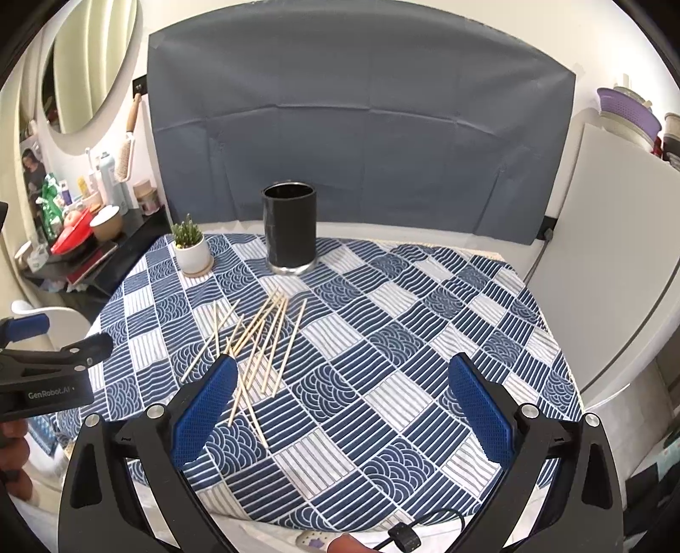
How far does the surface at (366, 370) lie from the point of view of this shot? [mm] 375 millimeters
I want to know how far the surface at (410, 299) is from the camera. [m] 0.497 meters
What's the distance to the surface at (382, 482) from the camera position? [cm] 24.6 centimeters
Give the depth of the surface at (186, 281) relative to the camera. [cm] 49.8 centimeters
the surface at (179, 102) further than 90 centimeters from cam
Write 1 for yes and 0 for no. 0
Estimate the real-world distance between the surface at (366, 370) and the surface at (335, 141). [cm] 49.6 centimeters
